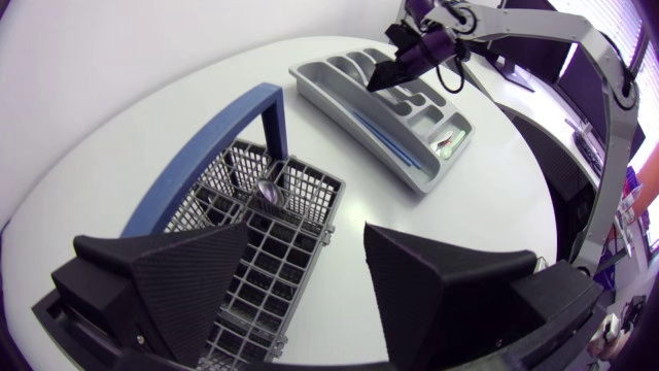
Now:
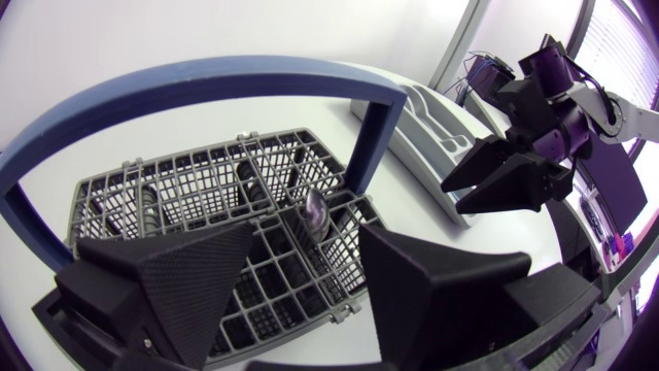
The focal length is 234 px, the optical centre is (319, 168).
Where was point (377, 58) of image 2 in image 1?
[332, 25]
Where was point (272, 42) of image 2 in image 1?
[217, 41]
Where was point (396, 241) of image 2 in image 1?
on the gripper
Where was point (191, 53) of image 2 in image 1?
[144, 76]
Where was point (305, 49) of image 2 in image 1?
[252, 38]
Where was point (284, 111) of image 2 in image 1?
hidden
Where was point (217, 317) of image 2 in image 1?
on the gripper
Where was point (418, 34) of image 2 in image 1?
out of view
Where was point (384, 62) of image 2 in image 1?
[341, 27]
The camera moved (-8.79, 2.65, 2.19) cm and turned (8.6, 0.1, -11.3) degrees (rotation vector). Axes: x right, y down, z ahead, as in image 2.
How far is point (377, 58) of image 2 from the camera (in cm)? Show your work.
Same point in image 1: (332, 25)
Lens distortion: too large to triangulate
Depth: about 83.6 cm
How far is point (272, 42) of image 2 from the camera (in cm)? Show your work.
Same point in image 1: (217, 41)
Lens distortion: too large to triangulate
Depth: about 55.9 cm
